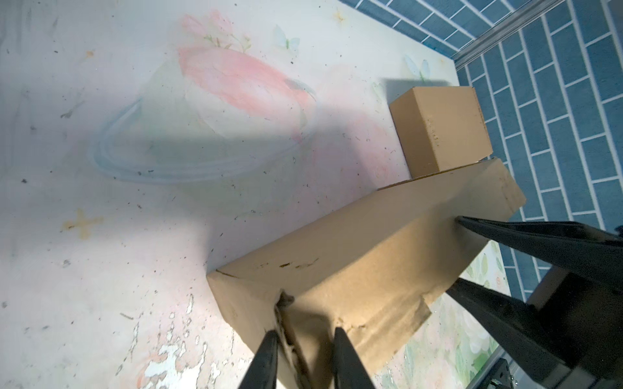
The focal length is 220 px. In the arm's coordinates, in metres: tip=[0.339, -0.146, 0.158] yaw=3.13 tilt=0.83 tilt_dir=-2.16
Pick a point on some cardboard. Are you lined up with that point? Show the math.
Cardboard: at (360, 270)
Where the gripper would land if lowered straight down: (300, 339)
Error right in the image ≈ 0.030 m
Error up in the image ≈ 0.025 m
Image right, in the arm's axes = (cos(yaw), sin(yaw)) = (cos(3.13), sin(3.13)) = (-1.000, 0.012)
Image up, in the arm's axes = (-sin(yaw), cos(yaw)) = (-0.012, -1.000)
Move = error right × image right + error up × image up = 0.030 × (-1.000, 0.012) + 0.025 × (-0.012, -1.000) = (-0.030, -0.025) m
Target = tip + move = (0.339, -0.146) + (-0.030, -0.025) = (0.309, -0.171) m
Distance to move = √((-0.030)² + (-0.025)²) = 0.039 m
Lined up (within 0.02 m)? 0.039 ≥ 0.02, so no
